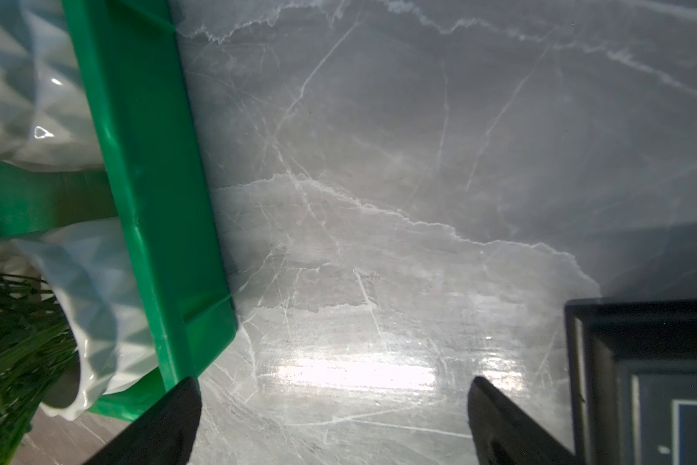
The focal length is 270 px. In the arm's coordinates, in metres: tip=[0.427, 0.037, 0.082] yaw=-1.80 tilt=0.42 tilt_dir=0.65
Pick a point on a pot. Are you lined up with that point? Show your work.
Pot: pixel (35, 132)
Spot straight below the gripper: (373, 307)
Offset right in the picture ≈ -0.137 m
Offset up in the picture ≈ 0.086 m
Picture right, in the arm's axes = (cos(yaw), sin(yaw)) = (cos(-1.80), sin(-1.80)) = (-0.227, -0.974)
Picture up, in the arm's axes = (-sin(yaw), cos(yaw)) = (0.974, -0.227)
Move = offset right * picture right + offset up * picture up = -0.137 * (-0.227, -0.974) + 0.086 * (0.974, -0.227) = (0.115, 0.114) m
New position = tip + move = (0.427, 0.037) + (0.115, 0.114) = (0.542, 0.151) m
Distance to move = sqrt(0.115^2 + 0.114^2) = 0.162 m
Lined up (within 0.02 m)? 0.162 >= 0.02, so no
